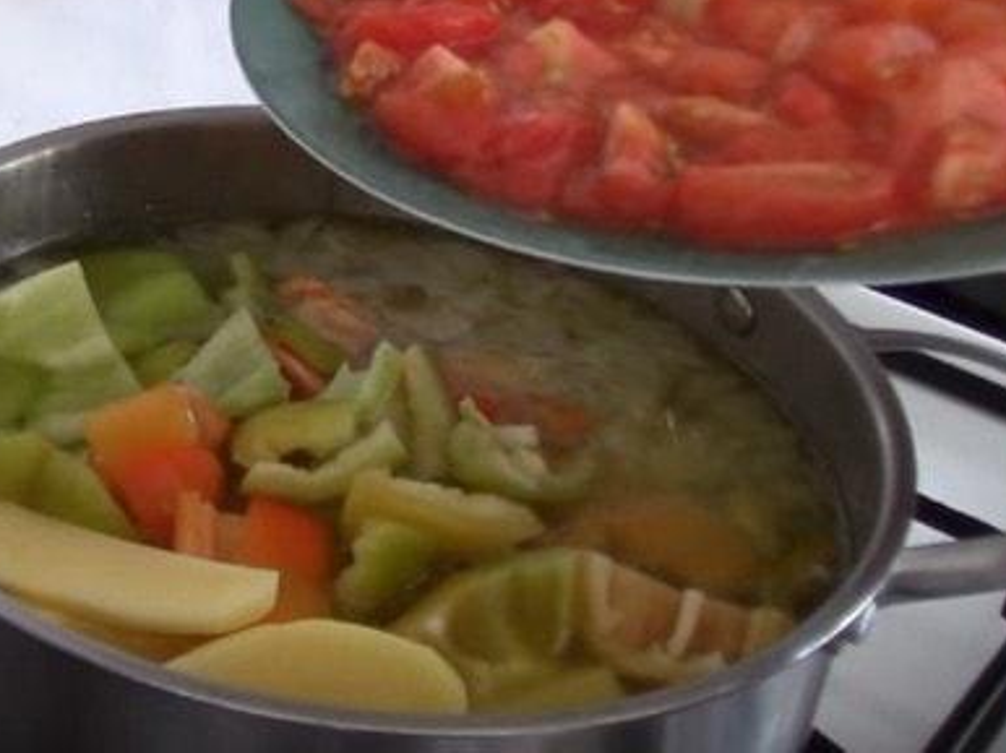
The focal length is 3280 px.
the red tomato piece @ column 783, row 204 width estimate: 1.7 cm
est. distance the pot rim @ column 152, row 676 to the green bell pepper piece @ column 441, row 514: 12.7 cm
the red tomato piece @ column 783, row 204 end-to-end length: 4.6 cm
